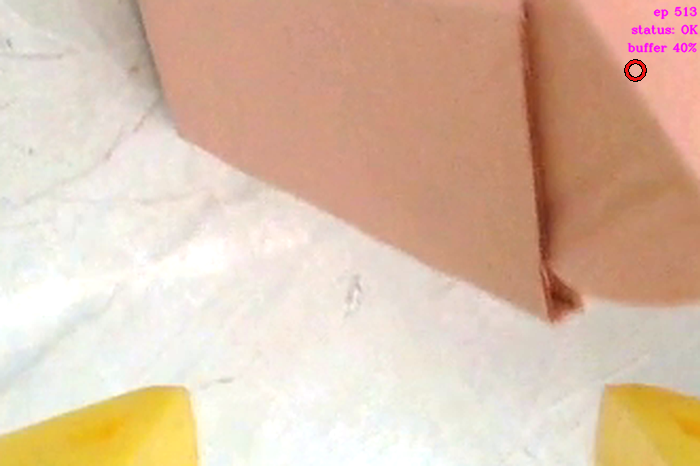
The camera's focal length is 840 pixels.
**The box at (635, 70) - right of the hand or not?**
Yes.

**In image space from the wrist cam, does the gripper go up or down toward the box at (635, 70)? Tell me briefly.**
Camera frame says up.

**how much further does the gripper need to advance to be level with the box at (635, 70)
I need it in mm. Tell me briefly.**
Roughly 7 millimetres ahead of the tips.

